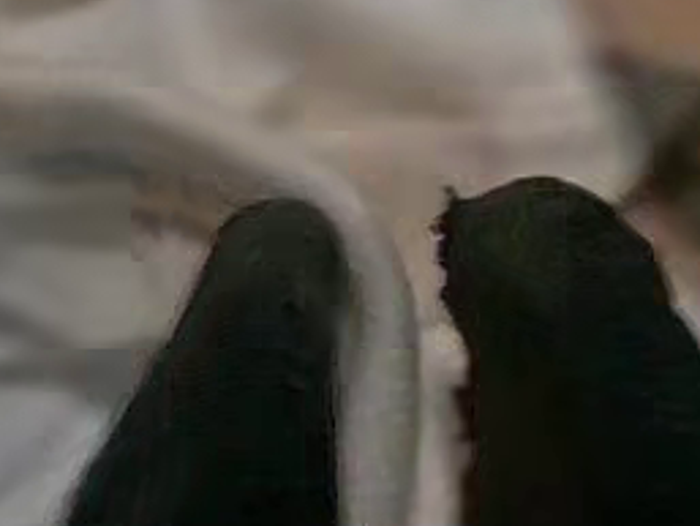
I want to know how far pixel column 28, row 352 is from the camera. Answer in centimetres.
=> roughly 14.7 cm
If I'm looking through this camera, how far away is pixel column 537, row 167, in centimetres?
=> roughly 13.6 cm
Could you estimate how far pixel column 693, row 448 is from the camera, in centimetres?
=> roughly 6.7 cm
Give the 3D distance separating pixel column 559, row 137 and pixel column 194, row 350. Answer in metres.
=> roughly 0.074 m
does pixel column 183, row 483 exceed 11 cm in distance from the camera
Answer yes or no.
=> no
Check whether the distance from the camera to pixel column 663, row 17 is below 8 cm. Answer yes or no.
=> no
